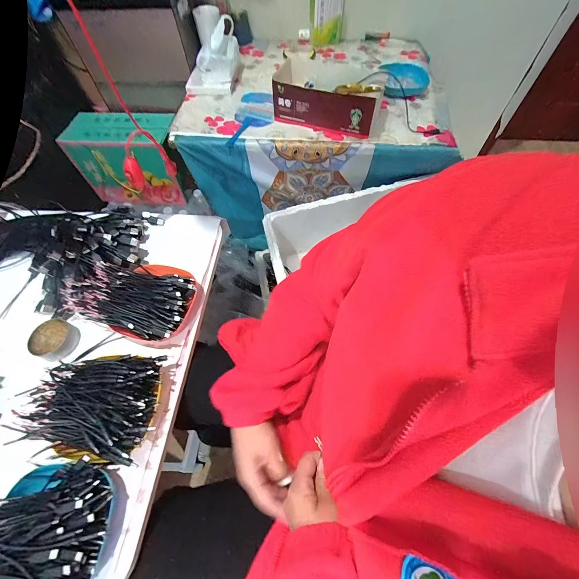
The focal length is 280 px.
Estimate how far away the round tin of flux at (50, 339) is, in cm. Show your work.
Endpoints: (27, 340), (79, 340)
Actual size ≈ 8.5 cm
Apparent size = 79 − 27 = 52 px
Distance from the camera = focal length × actual size / apparent size = 280 × 8.5 / 52 = 45.8 cm
